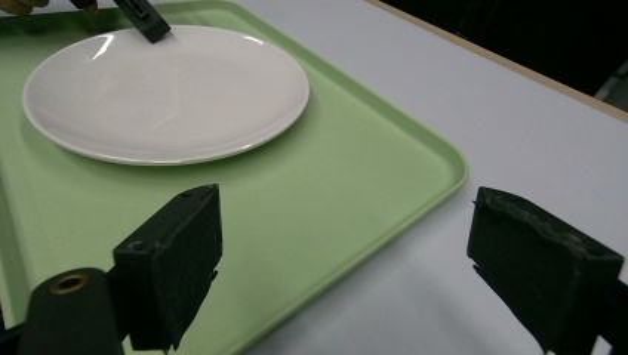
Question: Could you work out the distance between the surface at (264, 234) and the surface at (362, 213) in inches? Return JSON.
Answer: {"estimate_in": 2.5}

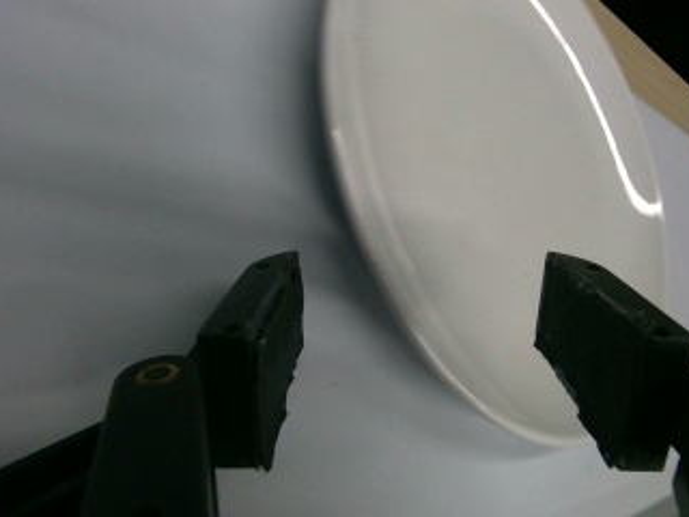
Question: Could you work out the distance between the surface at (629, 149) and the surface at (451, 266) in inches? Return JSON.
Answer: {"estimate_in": 5.8}

